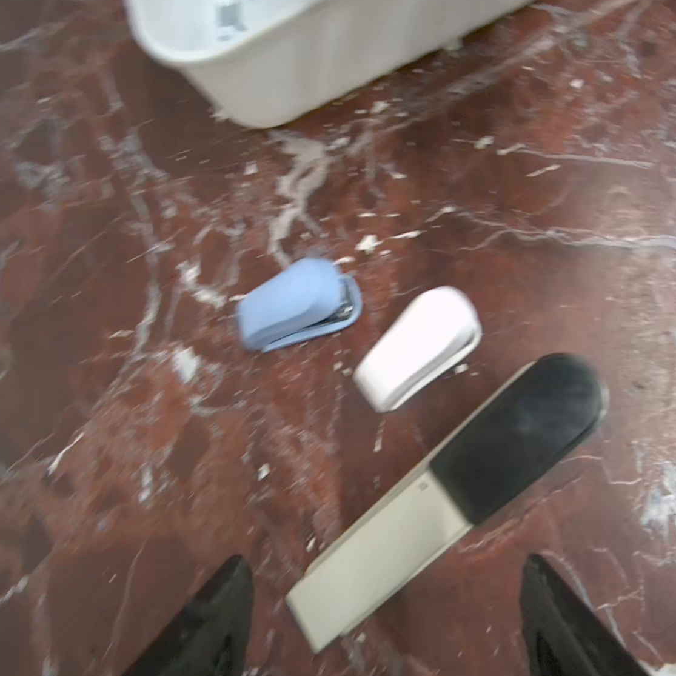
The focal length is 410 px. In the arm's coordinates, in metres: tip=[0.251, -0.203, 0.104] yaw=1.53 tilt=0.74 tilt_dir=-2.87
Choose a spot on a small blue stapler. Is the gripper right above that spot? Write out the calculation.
Small blue stapler: pixel (305, 304)
Where the gripper would land: (424, 531)
Error right in the image: about -0.056 m
Error up in the image: about 0.088 m
Image right, in the arm's axes = (cos(yaw), sin(yaw)) = (cos(1.53), sin(1.53)) = (0.041, 0.999)
Image up, in the arm's axes = (-sin(yaw), cos(yaw)) = (-0.999, 0.041)
Move = error right * image right + error up * image up = -0.056 * (0.041, 0.999) + 0.088 * (-0.999, 0.041) = (-0.090, -0.052) m
Goal = tip + move = (0.251, -0.203) + (-0.090, -0.052) = (0.161, -0.255) m
Distance to move = sqrt((-0.090)^2 + (-0.052)^2) = 0.104 m
Lined up (within 0.02 m)? 0.104 >= 0.02, so no
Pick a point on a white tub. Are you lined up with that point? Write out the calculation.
White tub: pixel (325, 36)
Where the gripper would land: (424, 531)
Error right in the image: about -0.045 m
Error up in the image: about 0.213 m
Image right, in the arm's axes = (cos(yaw), sin(yaw)) = (cos(1.53), sin(1.53)) = (0.041, 0.999)
Image up, in the arm's axes = (-sin(yaw), cos(yaw)) = (-0.999, 0.041)
Move = error right * image right + error up * image up = -0.045 * (0.041, 0.999) + 0.213 * (-0.999, 0.041) = (-0.215, -0.036) m
Goal = tip + move = (0.251, -0.203) + (-0.215, -0.036) = (0.036, -0.239) m
Distance to move = sqrt((-0.215)^2 + (-0.036)^2) = 0.218 m
Lined up (within 0.02 m)? 0.218 >= 0.02, so no
